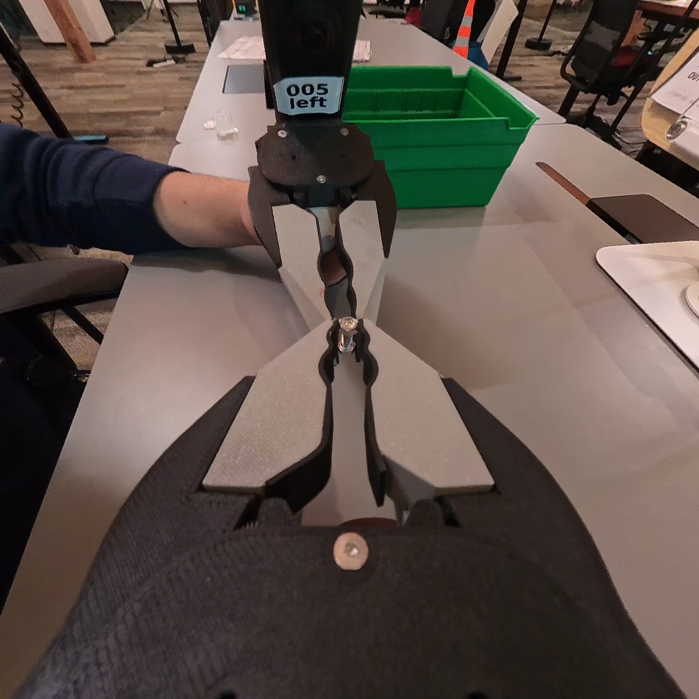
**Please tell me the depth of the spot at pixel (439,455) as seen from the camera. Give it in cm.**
7.1 cm

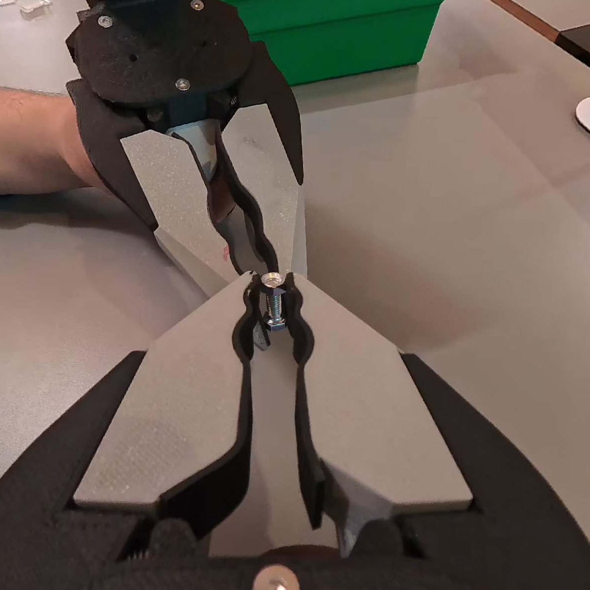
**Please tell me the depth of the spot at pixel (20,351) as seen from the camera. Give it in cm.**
23.1 cm

